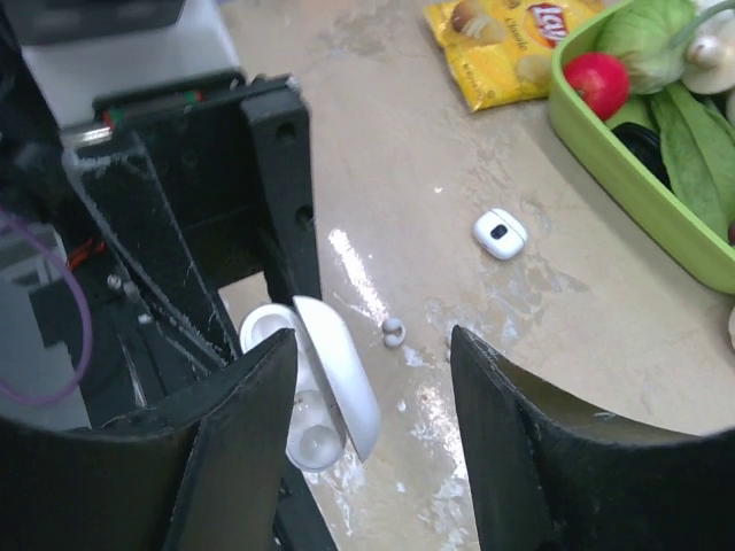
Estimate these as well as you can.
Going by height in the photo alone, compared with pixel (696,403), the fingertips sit higher.
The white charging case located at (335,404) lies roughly 4 cm from the fingertips.
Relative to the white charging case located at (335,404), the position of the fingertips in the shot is higher.
